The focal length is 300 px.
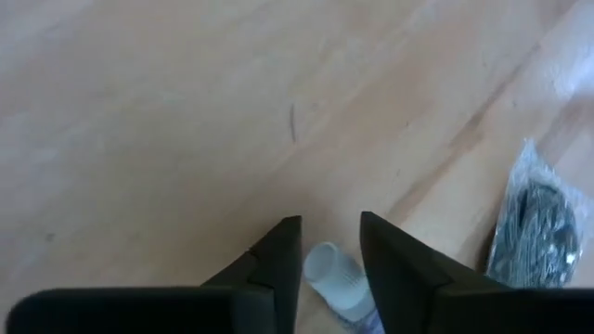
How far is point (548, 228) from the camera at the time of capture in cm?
14.3

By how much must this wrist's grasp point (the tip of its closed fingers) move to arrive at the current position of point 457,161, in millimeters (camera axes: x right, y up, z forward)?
(56, 23, 16)

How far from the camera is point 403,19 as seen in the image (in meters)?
0.11

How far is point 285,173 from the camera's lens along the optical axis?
0.09 m

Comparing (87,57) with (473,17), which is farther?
(473,17)

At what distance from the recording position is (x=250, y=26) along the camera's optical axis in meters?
0.09

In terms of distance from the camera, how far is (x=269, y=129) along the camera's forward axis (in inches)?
3.47

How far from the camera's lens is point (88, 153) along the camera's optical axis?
72 millimetres

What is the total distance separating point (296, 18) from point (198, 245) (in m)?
0.07

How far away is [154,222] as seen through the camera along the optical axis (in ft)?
0.26

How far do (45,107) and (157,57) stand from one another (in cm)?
2.7

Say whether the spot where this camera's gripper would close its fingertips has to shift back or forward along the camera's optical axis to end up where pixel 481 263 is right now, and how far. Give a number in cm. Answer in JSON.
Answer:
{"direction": "forward", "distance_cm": 3.2}

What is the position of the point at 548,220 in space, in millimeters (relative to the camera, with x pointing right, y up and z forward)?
(120, -24, 143)

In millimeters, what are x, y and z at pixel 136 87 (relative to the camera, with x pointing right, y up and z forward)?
(-41, 21, 75)

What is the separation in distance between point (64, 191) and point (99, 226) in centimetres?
1.1

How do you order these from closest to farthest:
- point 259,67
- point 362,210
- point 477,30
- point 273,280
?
point 273,280 < point 259,67 < point 362,210 < point 477,30

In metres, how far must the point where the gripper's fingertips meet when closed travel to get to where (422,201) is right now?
0.04

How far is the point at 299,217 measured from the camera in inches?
3.93

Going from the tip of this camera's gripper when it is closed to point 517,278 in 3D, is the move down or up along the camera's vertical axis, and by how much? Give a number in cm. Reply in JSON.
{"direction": "down", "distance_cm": 3.2}

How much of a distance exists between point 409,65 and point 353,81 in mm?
28

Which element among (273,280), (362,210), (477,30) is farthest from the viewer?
(477,30)

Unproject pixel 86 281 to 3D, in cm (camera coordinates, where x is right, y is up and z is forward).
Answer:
(-5.3, -2.8, 7.4)

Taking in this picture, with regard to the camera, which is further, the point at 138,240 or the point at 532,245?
the point at 532,245

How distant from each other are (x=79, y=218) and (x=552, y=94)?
20.7 centimetres

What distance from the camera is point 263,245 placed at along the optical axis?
7.8 cm

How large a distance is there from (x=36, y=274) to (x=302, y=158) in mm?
72

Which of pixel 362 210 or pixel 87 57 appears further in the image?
pixel 362 210
